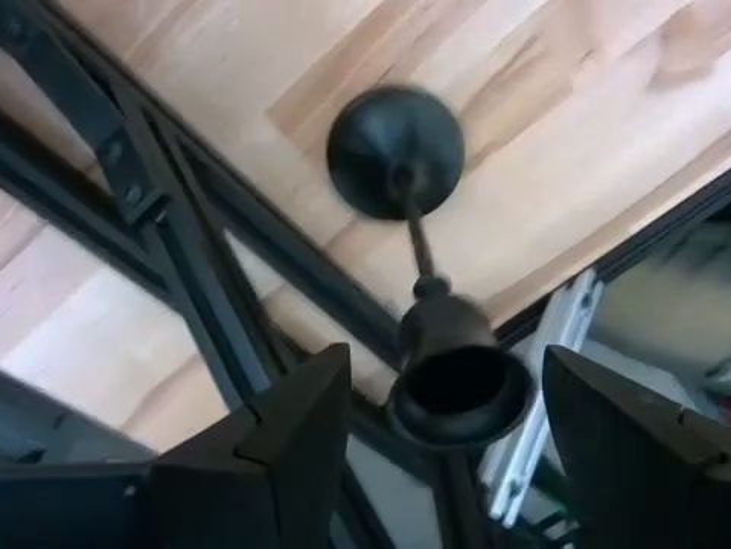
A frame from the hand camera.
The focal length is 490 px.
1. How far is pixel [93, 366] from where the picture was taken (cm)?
30.3
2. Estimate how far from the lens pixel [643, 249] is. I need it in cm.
28.3
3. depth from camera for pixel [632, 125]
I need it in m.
0.245
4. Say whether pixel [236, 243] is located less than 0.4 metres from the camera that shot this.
Yes.
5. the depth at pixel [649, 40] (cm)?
22.4
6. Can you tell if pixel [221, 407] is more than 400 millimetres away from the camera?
No.
